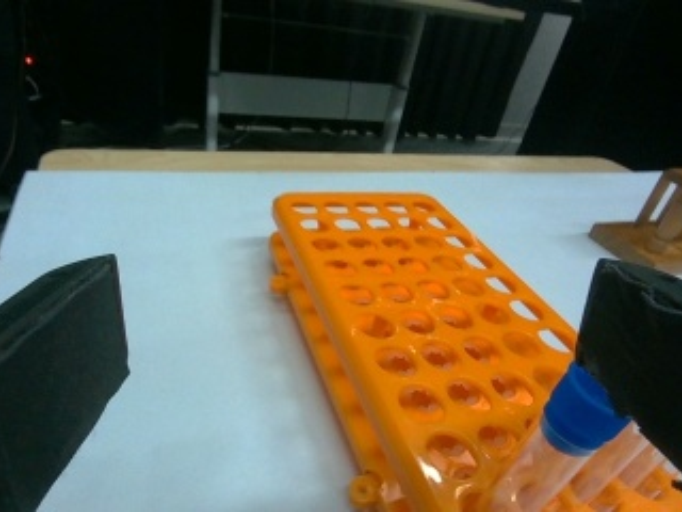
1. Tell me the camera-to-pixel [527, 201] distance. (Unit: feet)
approximately 1.7ft
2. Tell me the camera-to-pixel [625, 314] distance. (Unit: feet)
approximately 0.3ft
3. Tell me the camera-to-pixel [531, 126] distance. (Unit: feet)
approximately 5.6ft
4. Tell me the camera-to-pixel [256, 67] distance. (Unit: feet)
approximately 6.1ft
